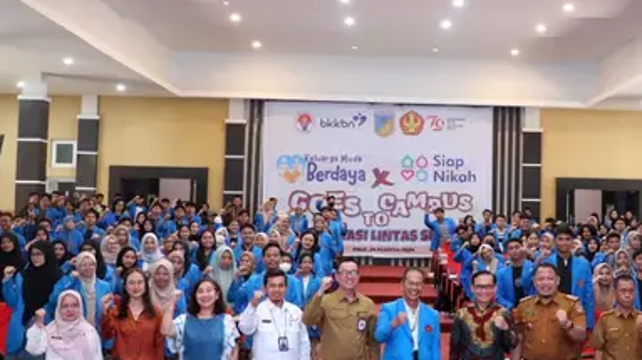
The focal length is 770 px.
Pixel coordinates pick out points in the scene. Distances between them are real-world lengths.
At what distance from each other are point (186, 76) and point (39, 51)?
3682 mm

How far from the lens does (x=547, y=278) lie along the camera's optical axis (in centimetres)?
498

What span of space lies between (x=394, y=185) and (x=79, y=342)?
12.3m

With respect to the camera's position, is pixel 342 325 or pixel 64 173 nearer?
pixel 342 325

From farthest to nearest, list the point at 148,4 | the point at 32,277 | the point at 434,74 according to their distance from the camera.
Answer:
the point at 434,74 > the point at 148,4 > the point at 32,277

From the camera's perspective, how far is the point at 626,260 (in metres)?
7.49

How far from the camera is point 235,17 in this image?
13.9 metres

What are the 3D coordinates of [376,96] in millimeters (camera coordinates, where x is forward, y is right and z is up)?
(16865, 1236, 1815)

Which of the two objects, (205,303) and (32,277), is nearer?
(205,303)

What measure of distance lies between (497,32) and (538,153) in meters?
4.28

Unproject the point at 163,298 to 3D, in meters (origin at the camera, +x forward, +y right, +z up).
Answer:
(5.41, -1.06, -0.82)

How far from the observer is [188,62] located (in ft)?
57.1

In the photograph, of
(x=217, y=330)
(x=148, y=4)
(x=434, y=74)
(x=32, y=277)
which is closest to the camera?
(x=217, y=330)

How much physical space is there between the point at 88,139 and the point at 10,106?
2.61 meters

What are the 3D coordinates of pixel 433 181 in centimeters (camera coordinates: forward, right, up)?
(1706, 253, -4)

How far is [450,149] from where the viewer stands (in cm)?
1710

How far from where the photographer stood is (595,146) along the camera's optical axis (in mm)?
18349

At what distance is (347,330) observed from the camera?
5094mm

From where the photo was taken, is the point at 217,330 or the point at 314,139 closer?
the point at 217,330

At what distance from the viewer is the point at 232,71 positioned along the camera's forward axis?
56.8ft

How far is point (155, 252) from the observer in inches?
329

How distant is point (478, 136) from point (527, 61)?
1.97 meters

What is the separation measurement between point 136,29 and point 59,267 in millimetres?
8372
